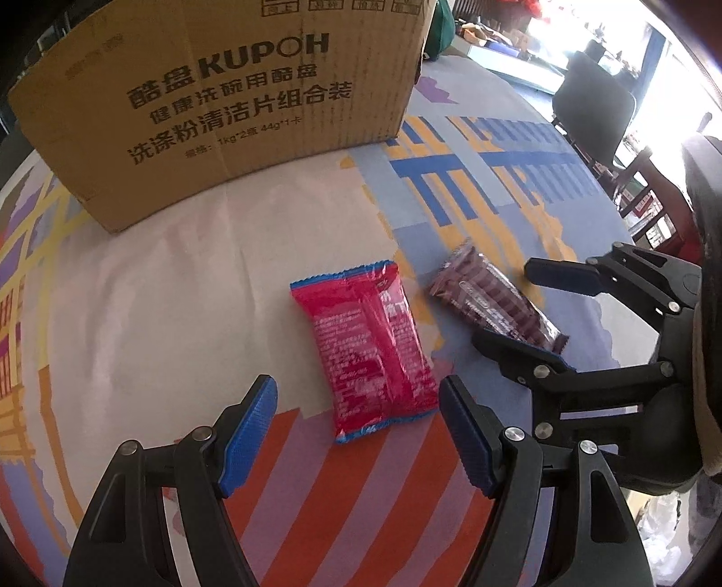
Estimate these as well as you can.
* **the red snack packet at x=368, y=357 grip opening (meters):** 0.047
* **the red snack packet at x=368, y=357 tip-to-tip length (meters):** 0.078
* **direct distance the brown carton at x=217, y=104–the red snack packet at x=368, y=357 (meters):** 0.149
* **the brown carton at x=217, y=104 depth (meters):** 0.101
